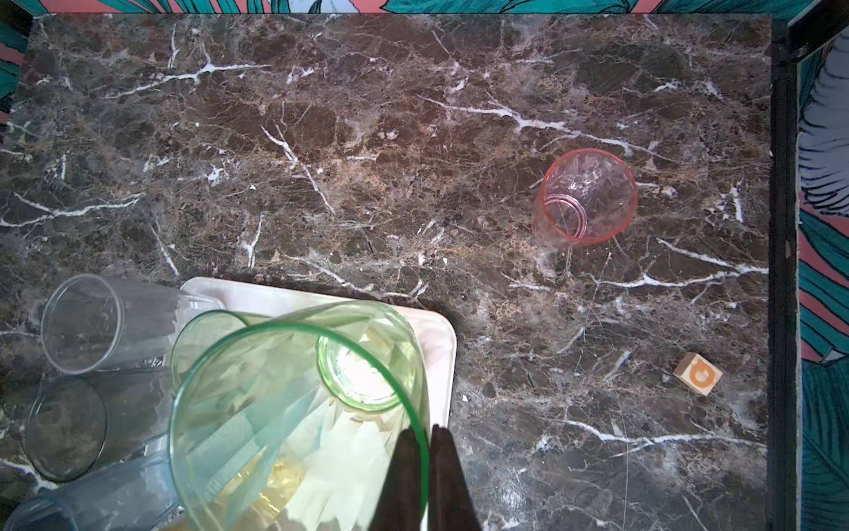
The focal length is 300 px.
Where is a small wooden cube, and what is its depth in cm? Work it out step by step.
Position in the image: (697, 371)
Opposite edges: (688, 386), (707, 361)
Size in pixels = √((707 - 688)² + (386 - 361)²) = 31 px
Actual size ≈ 3.2 cm
Distance = focal length × actual size / size in pixels = 300 × 3.2 / 31 = 31.0 cm
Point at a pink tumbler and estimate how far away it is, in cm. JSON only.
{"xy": [585, 205], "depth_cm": 35.3}
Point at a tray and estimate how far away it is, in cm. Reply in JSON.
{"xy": [243, 297], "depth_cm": 39.9}
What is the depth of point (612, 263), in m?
0.35
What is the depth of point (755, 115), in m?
0.35
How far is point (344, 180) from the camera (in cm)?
40.2
